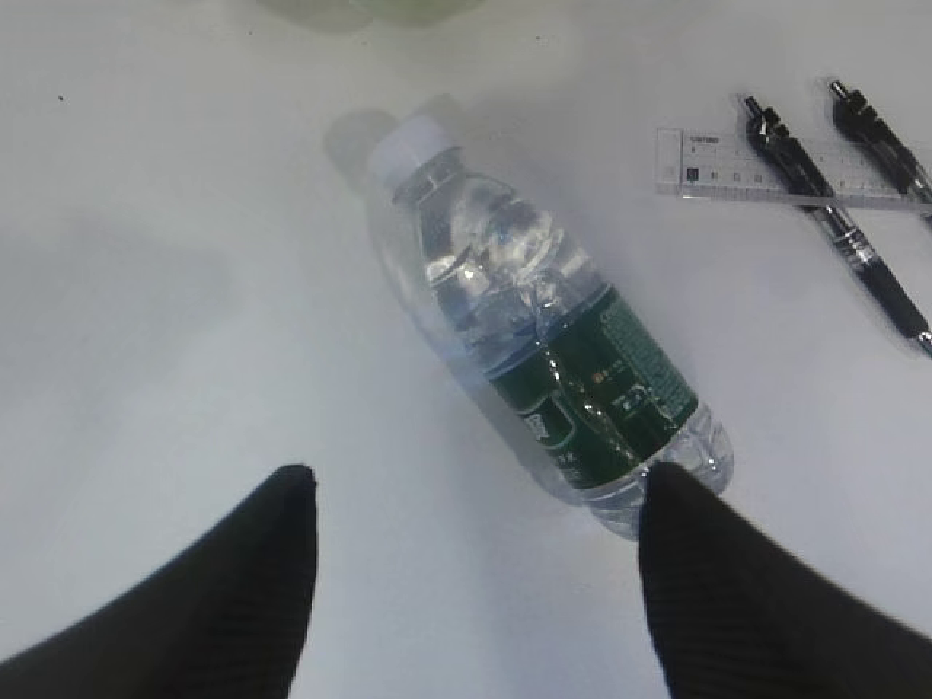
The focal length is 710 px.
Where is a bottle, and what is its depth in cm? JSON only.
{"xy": [548, 331], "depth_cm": 25.0}
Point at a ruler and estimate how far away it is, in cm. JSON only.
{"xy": [701, 163], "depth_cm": 31.8}
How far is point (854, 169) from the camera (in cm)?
32.6
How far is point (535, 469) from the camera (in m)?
0.30
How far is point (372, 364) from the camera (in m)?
0.29
